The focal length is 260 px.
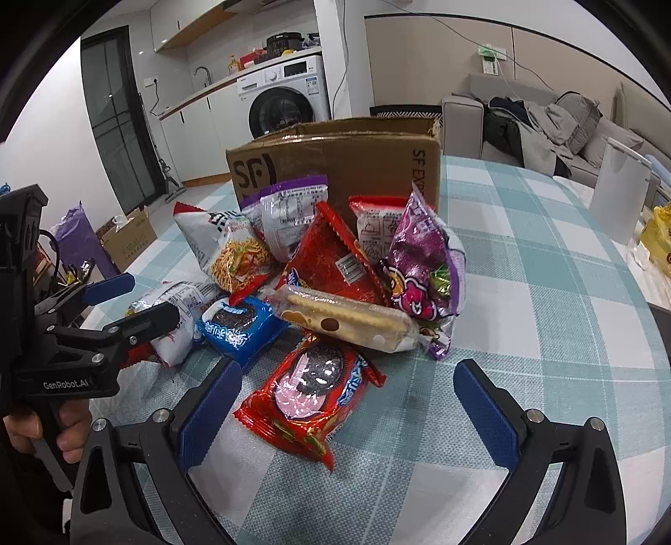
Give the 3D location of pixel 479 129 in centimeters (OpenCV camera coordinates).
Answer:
(65.9, -80.2, 97.6)

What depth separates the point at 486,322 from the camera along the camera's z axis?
0.183 meters

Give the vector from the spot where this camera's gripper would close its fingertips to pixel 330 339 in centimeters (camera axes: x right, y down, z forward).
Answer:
(-1.1, -0.7, 2.2)

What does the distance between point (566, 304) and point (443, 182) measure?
283mm

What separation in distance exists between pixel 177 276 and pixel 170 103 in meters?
3.071

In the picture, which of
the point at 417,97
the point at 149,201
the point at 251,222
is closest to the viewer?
the point at 251,222

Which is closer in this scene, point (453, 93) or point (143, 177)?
point (453, 93)

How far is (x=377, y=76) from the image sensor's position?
156.5cm

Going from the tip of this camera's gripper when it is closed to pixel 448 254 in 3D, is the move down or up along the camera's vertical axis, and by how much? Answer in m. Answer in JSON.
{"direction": "up", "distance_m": 0.058}

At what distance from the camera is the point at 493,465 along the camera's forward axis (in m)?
0.108

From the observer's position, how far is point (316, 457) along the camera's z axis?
12.2cm

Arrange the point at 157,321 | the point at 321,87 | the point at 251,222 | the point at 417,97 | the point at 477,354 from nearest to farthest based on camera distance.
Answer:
the point at 157,321, the point at 477,354, the point at 251,222, the point at 321,87, the point at 417,97

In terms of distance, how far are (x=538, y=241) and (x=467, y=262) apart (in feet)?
0.393

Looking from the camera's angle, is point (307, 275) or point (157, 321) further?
point (307, 275)

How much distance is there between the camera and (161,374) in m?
0.176

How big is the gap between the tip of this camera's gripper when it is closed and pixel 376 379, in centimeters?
2.4

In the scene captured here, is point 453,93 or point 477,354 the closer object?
point 477,354

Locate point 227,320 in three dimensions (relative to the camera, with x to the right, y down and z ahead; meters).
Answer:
(-0.089, 0.023, 0.175)

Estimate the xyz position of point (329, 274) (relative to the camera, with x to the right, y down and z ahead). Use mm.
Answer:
(-13, -11, 182)

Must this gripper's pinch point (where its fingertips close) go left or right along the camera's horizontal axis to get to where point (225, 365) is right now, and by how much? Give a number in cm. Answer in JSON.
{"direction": "left", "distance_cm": 5.3}

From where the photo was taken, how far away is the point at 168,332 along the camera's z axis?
14.8 cm

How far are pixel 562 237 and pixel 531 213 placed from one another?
0.213 ft

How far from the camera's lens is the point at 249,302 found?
189 mm

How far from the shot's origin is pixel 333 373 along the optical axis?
137 millimetres

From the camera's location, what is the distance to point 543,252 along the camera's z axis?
0.766 feet

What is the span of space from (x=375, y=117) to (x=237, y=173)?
203mm

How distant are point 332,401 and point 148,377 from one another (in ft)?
0.598
